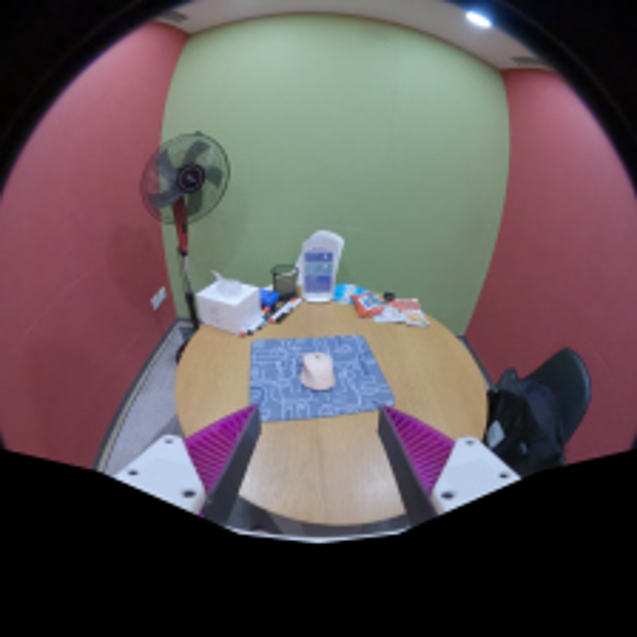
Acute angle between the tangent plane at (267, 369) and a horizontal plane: 3°
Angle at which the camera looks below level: 33°
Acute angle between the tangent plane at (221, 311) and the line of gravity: 1°
